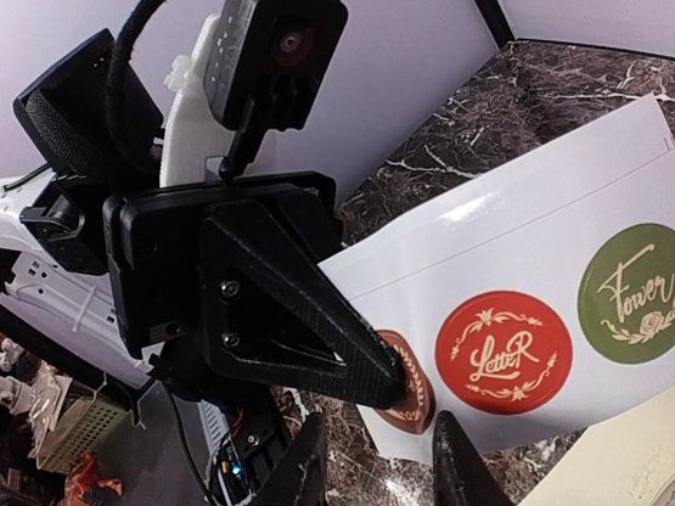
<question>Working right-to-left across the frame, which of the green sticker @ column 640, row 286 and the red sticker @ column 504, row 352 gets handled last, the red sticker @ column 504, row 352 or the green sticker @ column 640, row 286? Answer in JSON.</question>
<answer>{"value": "the red sticker"}</answer>
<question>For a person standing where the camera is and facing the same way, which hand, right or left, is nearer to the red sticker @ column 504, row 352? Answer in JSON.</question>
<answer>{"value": "right"}</answer>
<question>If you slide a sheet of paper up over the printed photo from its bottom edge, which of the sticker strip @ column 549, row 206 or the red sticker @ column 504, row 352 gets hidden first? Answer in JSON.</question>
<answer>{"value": "the red sticker"}</answer>
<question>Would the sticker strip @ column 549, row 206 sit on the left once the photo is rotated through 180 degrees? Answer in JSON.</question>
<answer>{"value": "yes"}</answer>
